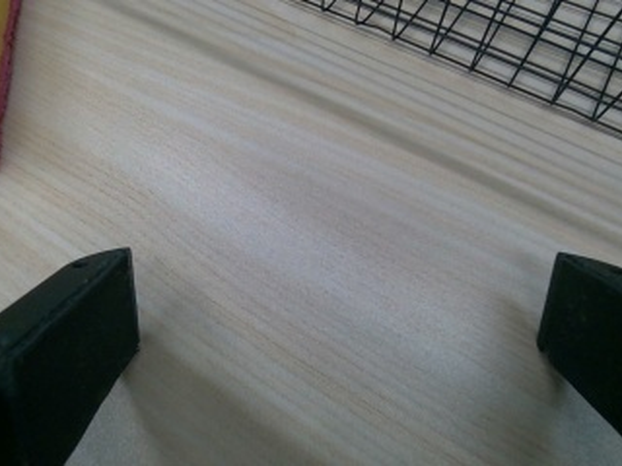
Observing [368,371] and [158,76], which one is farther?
[158,76]

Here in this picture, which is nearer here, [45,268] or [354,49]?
[45,268]

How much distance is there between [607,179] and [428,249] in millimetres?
59

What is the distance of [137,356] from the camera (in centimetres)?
9.7

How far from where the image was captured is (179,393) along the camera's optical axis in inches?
3.70

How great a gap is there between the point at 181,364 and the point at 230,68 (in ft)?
0.309

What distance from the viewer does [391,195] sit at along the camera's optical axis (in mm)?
119

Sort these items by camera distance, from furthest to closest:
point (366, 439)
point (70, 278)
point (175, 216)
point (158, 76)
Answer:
point (158, 76)
point (175, 216)
point (366, 439)
point (70, 278)

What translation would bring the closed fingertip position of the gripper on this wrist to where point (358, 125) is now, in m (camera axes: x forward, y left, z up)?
(0.017, -0.010, 0.039)

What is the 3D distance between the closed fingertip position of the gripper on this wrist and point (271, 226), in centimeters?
1.7

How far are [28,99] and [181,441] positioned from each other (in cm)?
11.4

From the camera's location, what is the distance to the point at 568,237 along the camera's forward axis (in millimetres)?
115

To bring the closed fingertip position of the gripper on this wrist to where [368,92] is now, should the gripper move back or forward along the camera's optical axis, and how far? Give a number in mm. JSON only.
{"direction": "forward", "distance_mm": 23}

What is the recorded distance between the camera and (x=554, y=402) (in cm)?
9.5

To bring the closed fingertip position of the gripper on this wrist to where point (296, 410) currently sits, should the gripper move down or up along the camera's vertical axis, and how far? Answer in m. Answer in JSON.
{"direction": "down", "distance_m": 0.033}

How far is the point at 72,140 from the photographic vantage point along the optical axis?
0.123 m

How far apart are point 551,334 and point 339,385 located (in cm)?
4.6

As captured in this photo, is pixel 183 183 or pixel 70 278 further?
pixel 183 183

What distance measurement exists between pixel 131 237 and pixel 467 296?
88 millimetres

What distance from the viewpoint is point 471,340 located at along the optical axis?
0.334 feet

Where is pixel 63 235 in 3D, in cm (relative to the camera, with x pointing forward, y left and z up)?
(11.0, 6.6, -0.1)

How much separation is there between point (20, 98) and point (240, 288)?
9.7 cm

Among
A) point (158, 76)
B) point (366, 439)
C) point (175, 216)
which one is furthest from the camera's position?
point (158, 76)

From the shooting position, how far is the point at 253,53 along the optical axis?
0.141 m

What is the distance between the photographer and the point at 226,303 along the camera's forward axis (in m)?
0.103

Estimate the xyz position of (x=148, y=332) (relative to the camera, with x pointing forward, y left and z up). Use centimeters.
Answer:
(10.0, 3.9, -2.4)

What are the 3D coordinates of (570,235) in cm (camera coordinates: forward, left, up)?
(11.5, -6.9, -0.1)
